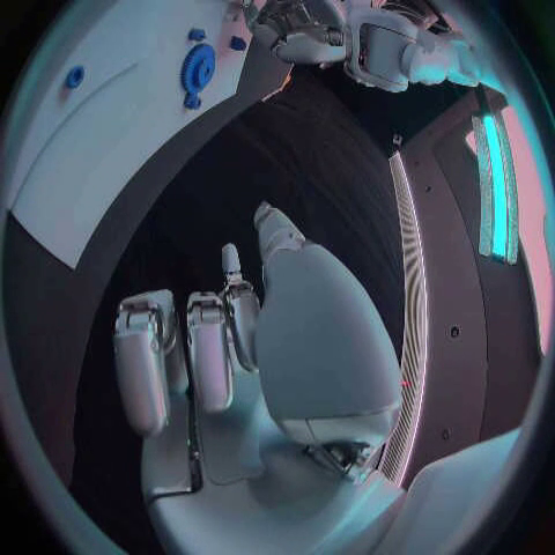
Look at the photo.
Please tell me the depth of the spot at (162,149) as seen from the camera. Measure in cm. It's roughly 17.2 centimeters from the lens.
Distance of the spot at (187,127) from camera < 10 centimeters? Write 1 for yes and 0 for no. 0
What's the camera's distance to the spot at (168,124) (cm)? Roughly 14.9 centimeters from the viewpoint.
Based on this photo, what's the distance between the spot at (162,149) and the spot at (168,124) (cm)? Close to 3.5 centimeters.
